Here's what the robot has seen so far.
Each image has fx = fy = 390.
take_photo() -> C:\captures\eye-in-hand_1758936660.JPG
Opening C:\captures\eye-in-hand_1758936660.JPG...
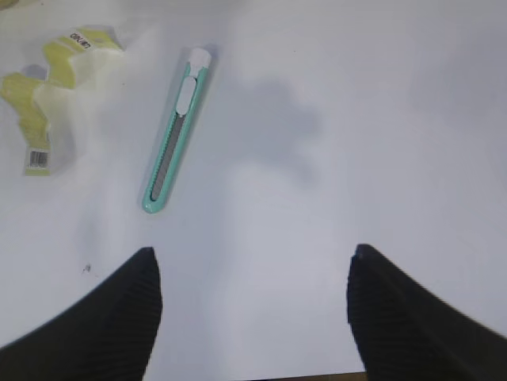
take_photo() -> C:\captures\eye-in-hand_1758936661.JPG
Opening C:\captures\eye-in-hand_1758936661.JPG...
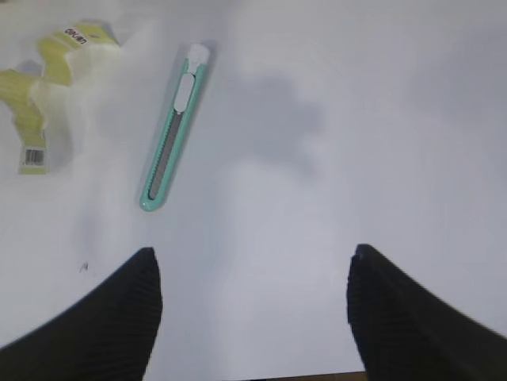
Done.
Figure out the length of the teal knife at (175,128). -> 12.6 cm.
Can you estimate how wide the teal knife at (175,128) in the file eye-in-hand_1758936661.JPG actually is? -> 1.7 cm.
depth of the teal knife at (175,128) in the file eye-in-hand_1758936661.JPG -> 28.3 cm.
